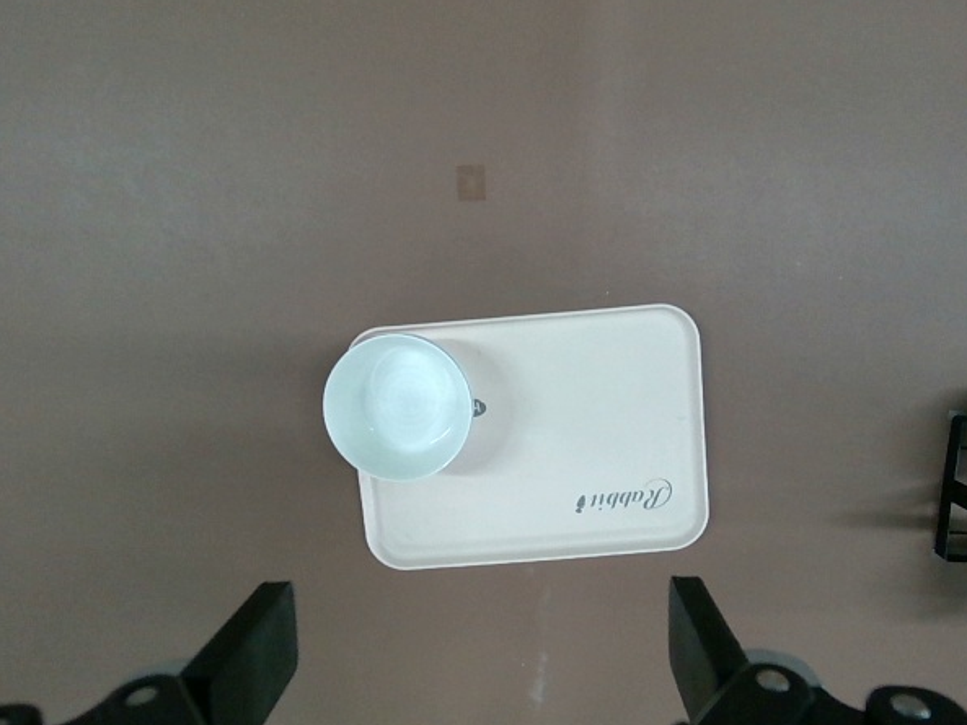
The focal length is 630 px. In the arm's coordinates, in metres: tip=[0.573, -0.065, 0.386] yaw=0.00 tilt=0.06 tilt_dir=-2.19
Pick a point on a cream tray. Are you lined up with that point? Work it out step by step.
Cream tray: pixel (571, 427)
Going straight down, the gripper lands at: (528, 363)
Error right in the picture ≈ 0.037 m
Error up in the picture ≈ -0.058 m
Picture right, in the arm's axes = (cos(yaw), sin(yaw)) = (cos(0.00), sin(0.00)) = (1.000, 0.000)
Picture up, in the arm's axes = (-sin(yaw), cos(yaw)) = (0.000, 1.000)
Move = error right × picture right + error up × picture up = 0.037 × (1.000, 0.000) + (-0.058) × (0.000, 1.000) = (0.037, -0.058) m
Goal = tip + move = (0.573, -0.065) + (0.037, -0.058) = (0.610, -0.123) m
Length of the move = √(0.037² + (-0.058)²) = 0.069 m
Lined up (within 0.02 m)? 0.069 ≥ 0.02, so no
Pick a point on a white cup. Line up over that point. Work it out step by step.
White cup: pixel (390, 408)
Going straight down, the gripper lands at: (528, 363)
Error right in the picture ≈ -0.119 m
Error up in the picture ≈ -0.035 m
Picture right, in the arm's axes = (cos(yaw), sin(yaw)) = (cos(0.00), sin(0.00)) = (1.000, 0.000)
Picture up, in the arm's axes = (-sin(yaw), cos(yaw)) = (0.000, 1.000)
Move = error right × picture right + error up × picture up = -0.119 × (1.000, 0.000) + (-0.035) × (0.000, 1.000) = (-0.119, -0.035) m
Goal = tip + move = (0.573, -0.065) + (-0.119, -0.035) = (0.454, -0.100) m
Length of the move = √((-0.119)² + (-0.035)²) = 0.124 m
Lined up before the move (within 0.02 m)? 0.124 ≥ 0.02, so no
